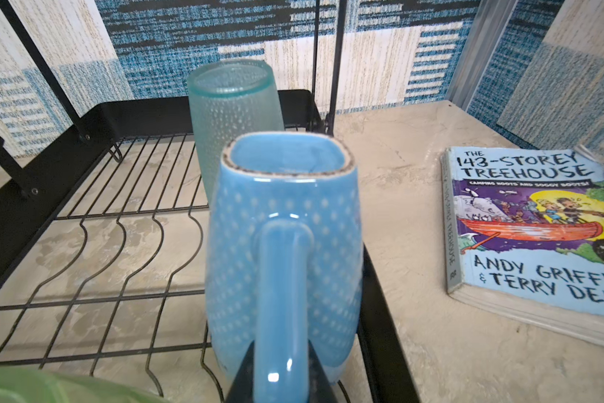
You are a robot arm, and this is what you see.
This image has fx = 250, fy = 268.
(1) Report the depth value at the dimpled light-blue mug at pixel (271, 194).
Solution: Approx. 0.087m
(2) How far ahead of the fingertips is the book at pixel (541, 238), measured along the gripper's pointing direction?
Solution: Approx. 0.118m
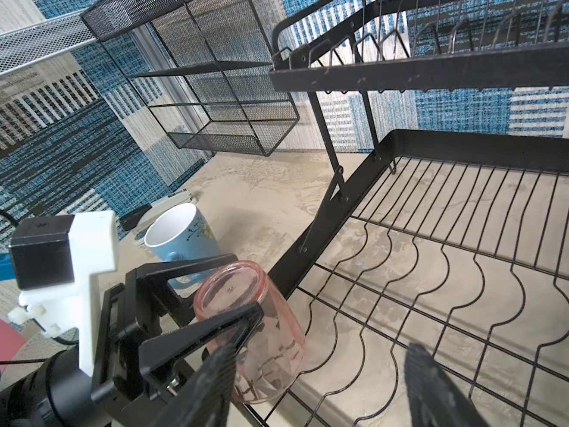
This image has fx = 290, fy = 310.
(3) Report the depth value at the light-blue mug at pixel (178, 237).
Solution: Approx. 0.408m
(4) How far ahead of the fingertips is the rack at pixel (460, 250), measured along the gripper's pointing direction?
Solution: Approx. 0.231m
